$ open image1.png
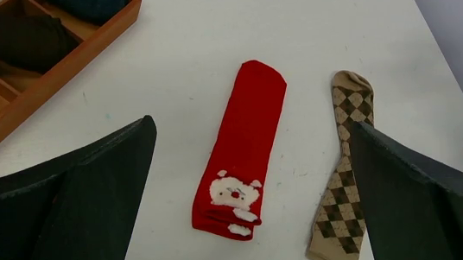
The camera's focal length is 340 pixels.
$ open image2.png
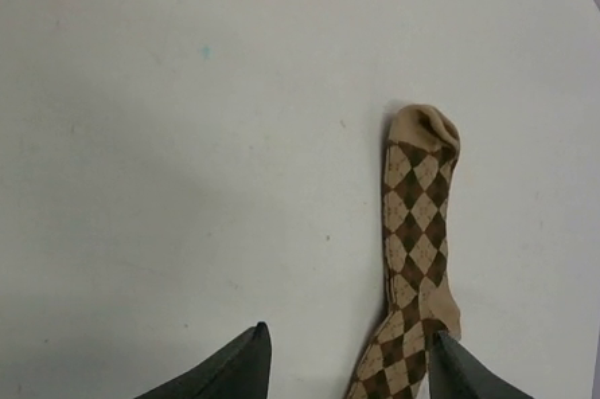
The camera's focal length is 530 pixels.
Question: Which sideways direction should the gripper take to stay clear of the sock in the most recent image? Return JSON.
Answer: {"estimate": "left"}

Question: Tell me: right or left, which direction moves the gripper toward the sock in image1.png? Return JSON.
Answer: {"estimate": "right"}

